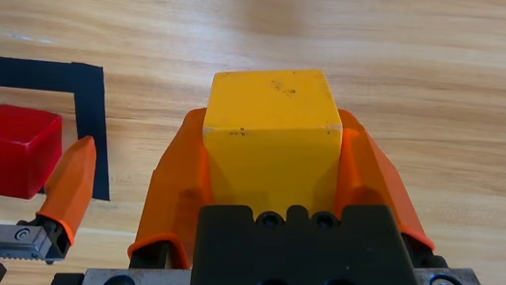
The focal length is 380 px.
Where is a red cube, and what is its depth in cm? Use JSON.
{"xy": [11, 146], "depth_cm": 20.7}
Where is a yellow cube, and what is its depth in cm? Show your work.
Position in the image: (272, 127)
Edges: (205, 145), (340, 141)
Size in the image = √((340 − 205)² + (145 − 141)²) = 135 px
Real size ≈ 4.0 cm
Depth = focal length × real size ÷ size in the image = 380 × 4.0 ÷ 135 = 11.3 cm
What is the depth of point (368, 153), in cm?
11.1
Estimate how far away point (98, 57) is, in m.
0.23
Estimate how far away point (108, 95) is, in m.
0.24
